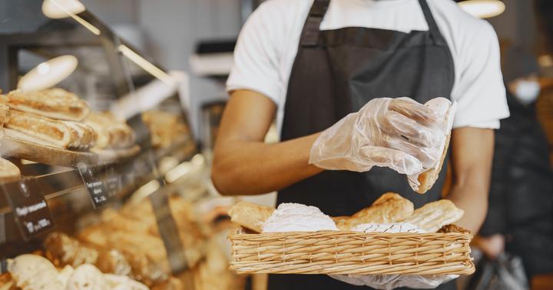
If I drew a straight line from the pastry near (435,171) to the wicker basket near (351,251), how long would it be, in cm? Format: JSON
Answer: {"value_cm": 18}
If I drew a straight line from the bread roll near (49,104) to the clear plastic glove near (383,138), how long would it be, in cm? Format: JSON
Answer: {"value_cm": 66}
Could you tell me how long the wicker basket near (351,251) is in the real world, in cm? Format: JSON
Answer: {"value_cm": 37}
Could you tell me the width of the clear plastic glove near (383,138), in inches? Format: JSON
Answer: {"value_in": 4}
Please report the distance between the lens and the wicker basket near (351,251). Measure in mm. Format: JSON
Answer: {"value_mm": 1463}
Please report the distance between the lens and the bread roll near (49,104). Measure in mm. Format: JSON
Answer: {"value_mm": 1766}
